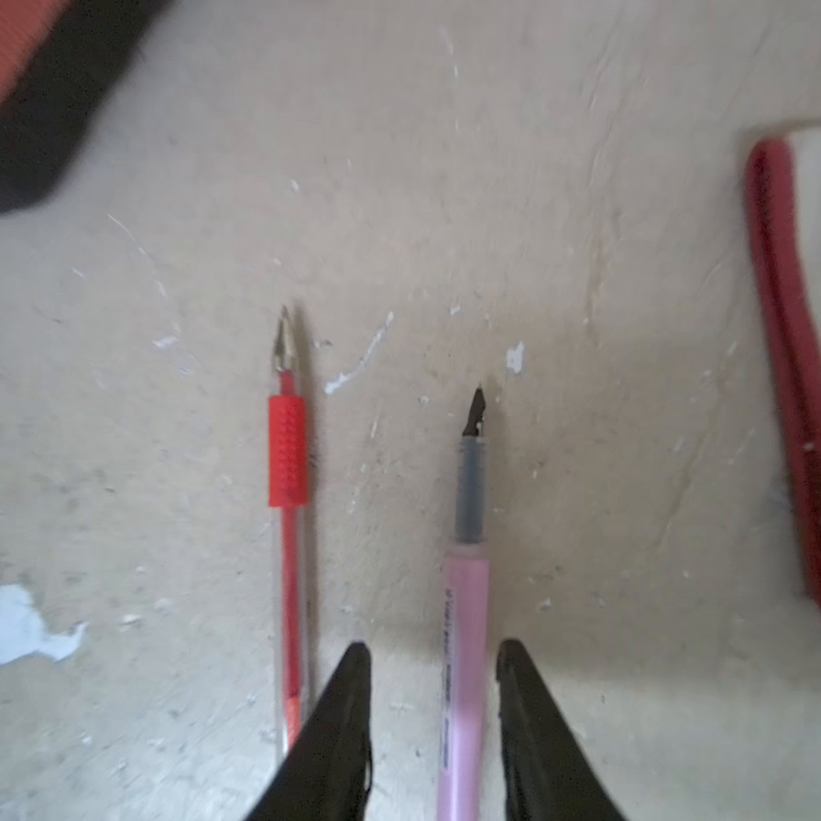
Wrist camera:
The side offset from the fingertips to the uncapped red pen near (289, 455) works out to 3.8 centimetres to the left.
The side offset from the fingertips to the uncapped pink pen near (463, 640) works out to 1.0 centimetres to the right.
In end-effector coordinates, the vertical delta from the gripper's pointing axis to the uncapped red pen near (289, 455) is 1.9 centimetres up.
